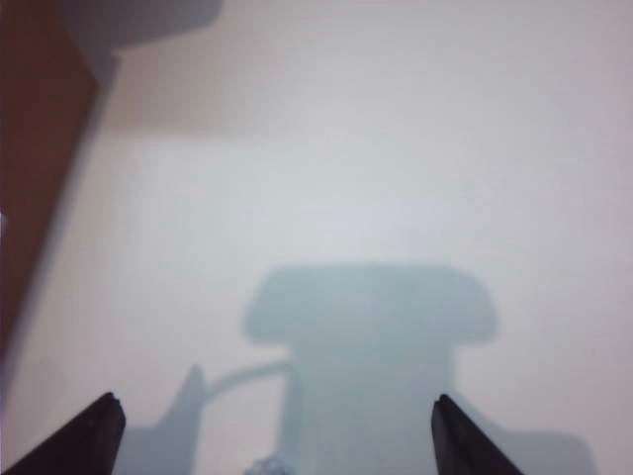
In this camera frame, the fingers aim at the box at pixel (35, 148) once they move up.
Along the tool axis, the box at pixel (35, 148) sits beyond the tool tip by 9 centimetres.
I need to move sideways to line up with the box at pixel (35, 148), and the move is 9 centimetres to the left.
